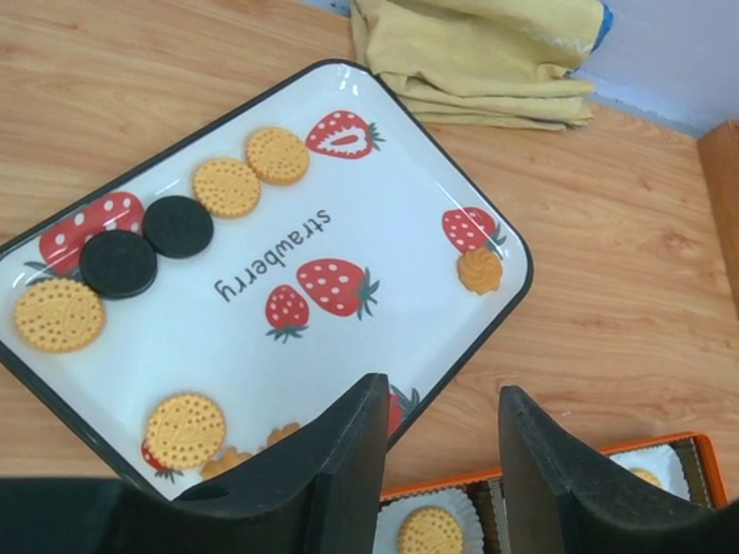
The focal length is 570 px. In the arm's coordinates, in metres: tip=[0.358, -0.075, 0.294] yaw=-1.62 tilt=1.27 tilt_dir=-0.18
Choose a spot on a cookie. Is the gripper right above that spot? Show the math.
Cookie: at (59, 309)
Going straight down, the gripper lands at: (282, 478)
Error right in the picture ~ -0.152 m
Error up in the picture ~ 0.093 m
Picture right, in the arm's axes = (cos(yaw), sin(yaw)) = (cos(-1.62), sin(-1.62)) = (-0.049, -0.999)
Picture up, in the arm's axes = (-sin(yaw), cos(yaw)) = (0.999, -0.049)
Move = error right * picture right + error up * picture up = -0.152 * (-0.049, -0.999) + 0.093 * (0.999, -0.049) = (0.100, 0.147) m
New position = tip + move = (0.358, -0.075) + (0.100, 0.147) = (0.458, 0.072) m
Distance to move = sqrt(0.100**2 + 0.147**2) = 0.178 m
Lined up (within 0.02 m)? 0.178 >= 0.02, so no
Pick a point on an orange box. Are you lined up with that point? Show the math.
Orange box: at (705, 453)
Going straight down, the gripper lands at: (282, 478)
Error right in the picture ~ 0.349 m
Error up in the picture ~ 0.038 m
Picture right, in the arm's axes = (cos(yaw), sin(yaw)) = (cos(-1.62), sin(-1.62)) = (-0.049, -0.999)
Picture up, in the arm's axes = (-sin(yaw), cos(yaw)) = (0.999, -0.049)
Move = error right * picture right + error up * picture up = 0.349 * (-0.049, -0.999) + 0.038 * (0.999, -0.049) = (0.021, -0.351) m
New position = tip + move = (0.358, -0.075) + (0.021, -0.351) = (0.379, -0.426) m
Distance to move = sqrt(0.021**2 + (-0.351)**2) = 0.352 m
Lined up (within 0.02 m)? 0.352 >= 0.02, so no
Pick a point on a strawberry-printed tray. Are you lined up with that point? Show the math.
Strawberry-printed tray: at (319, 298)
Going straight down, the gripper lands at: (282, 478)
Error right in the picture ~ 0.011 m
Error up in the picture ~ 0.134 m
Picture right, in the arm's axes = (cos(yaw), sin(yaw)) = (cos(-1.62), sin(-1.62)) = (-0.049, -0.999)
Picture up, in the arm's axes = (-sin(yaw), cos(yaw)) = (0.999, -0.049)
Move = error right * picture right + error up * picture up = 0.011 * (-0.049, -0.999) + 0.134 * (0.999, -0.049) = (0.133, -0.018) m
New position = tip + move = (0.358, -0.075) + (0.133, -0.018) = (0.491, -0.093) m
Distance to move = sqrt(0.133**2 + (-0.018)**2) = 0.134 m
Lined up (within 0.02 m)? 0.134 >= 0.02, so no
